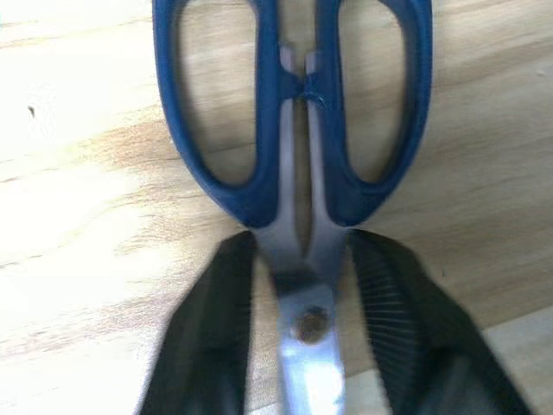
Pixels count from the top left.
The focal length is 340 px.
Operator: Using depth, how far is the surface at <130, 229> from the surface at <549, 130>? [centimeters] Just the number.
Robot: 14.0
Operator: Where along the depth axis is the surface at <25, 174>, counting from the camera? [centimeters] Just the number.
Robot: 9.9
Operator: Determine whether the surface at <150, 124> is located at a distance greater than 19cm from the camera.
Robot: No.
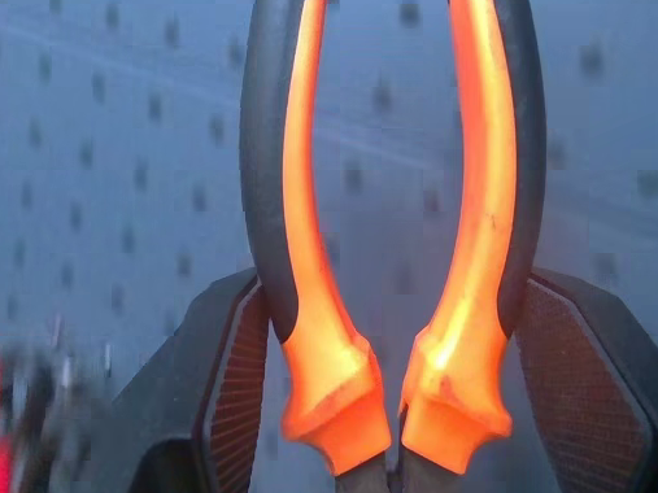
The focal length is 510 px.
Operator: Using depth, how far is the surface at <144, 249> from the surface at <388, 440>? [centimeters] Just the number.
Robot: 11.2
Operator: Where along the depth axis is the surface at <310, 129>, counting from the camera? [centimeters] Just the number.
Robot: 8.2
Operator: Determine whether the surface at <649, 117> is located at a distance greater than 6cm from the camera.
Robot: Yes.
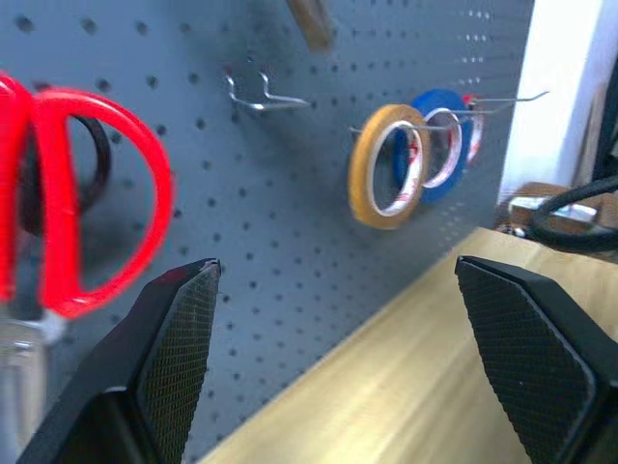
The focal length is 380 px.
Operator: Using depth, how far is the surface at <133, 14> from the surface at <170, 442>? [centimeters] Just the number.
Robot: 18.5
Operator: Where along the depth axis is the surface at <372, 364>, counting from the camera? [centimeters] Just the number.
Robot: 36.2
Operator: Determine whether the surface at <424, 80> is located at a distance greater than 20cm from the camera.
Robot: Yes.
